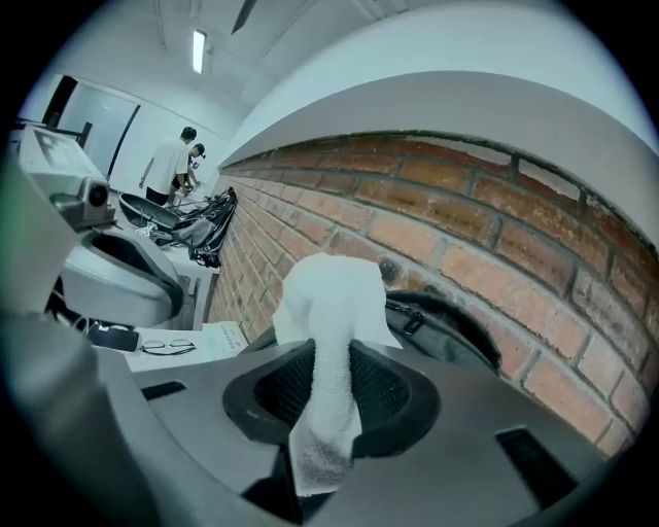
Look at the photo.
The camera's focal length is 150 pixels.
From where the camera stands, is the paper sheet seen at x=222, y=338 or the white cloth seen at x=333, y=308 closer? The white cloth, by the look of it.
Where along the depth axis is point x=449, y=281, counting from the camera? 6.6 inches or so.
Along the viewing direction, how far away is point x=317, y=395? Somewhere near 3.5 inches.
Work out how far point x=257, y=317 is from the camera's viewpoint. I'd estimate 16.2 inches.
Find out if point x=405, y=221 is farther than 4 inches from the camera Yep
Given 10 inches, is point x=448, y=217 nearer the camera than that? Yep
